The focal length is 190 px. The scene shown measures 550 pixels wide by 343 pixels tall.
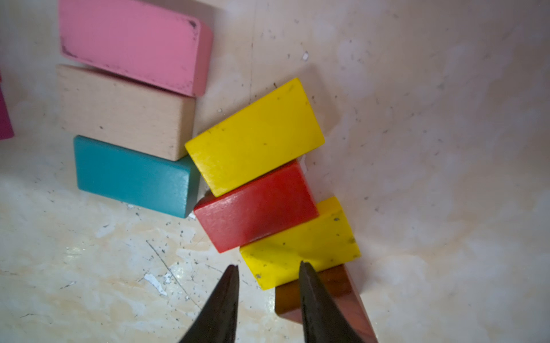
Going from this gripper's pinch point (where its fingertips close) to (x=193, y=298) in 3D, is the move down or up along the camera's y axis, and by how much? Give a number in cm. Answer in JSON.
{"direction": "down", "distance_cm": 4.2}

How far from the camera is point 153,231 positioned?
129 millimetres

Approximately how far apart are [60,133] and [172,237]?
8.7 centimetres

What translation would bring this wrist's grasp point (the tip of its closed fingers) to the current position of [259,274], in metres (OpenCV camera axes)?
(-0.006, 0.010, 0.018)

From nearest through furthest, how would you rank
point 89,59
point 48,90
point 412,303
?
point 89,59, point 48,90, point 412,303

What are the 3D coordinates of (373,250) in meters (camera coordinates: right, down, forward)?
(0.068, 0.051, 0.123)

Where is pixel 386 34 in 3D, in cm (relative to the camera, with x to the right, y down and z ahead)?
(5.5, -5.6, 8.9)

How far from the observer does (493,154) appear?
0.335 ft

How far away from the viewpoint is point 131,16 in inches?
3.19

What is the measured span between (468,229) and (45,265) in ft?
0.953

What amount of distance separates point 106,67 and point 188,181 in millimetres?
60

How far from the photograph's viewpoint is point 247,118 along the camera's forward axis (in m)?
0.089

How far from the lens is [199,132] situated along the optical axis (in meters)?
0.107

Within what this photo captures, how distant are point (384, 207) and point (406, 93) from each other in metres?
0.060

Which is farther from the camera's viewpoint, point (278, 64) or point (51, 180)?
point (51, 180)

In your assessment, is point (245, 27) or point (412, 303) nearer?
point (245, 27)

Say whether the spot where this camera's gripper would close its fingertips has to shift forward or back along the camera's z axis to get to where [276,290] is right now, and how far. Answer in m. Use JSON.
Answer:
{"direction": "forward", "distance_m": 0.019}

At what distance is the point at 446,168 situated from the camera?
0.105 metres

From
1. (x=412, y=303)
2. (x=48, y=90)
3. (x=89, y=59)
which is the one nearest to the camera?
(x=89, y=59)

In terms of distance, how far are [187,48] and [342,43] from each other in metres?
0.071

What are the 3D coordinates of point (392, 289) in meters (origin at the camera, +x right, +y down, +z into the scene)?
(0.084, 0.079, 0.131)

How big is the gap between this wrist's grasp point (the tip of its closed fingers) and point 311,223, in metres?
0.032

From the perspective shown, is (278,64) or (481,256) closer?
(278,64)

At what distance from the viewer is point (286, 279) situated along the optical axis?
0.114 meters

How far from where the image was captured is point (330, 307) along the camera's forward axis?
2.61 inches

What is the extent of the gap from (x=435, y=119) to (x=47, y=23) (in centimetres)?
20.4

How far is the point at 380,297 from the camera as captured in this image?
0.437ft
